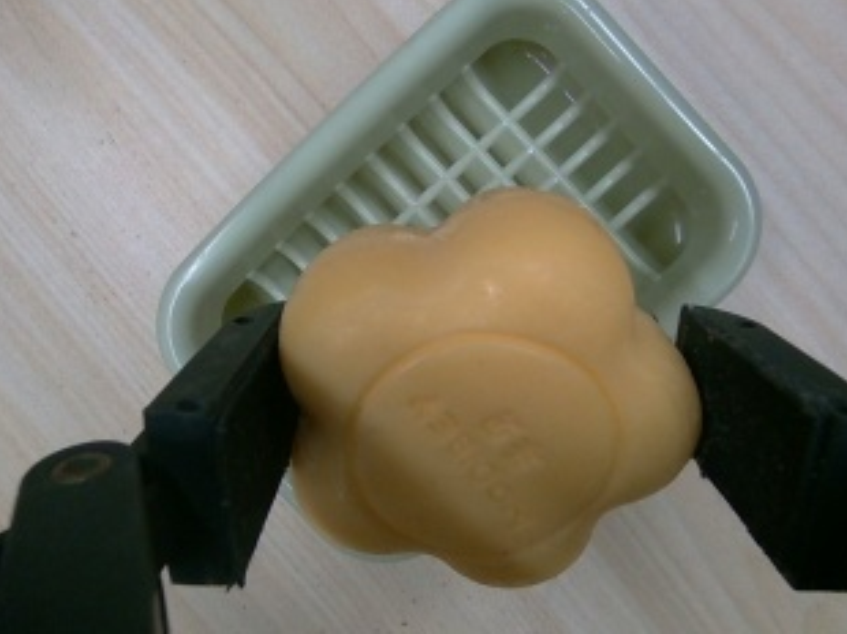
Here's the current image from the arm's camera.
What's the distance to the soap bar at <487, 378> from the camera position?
Looks like 0.072 metres.
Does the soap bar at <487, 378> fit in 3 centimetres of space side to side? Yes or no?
no
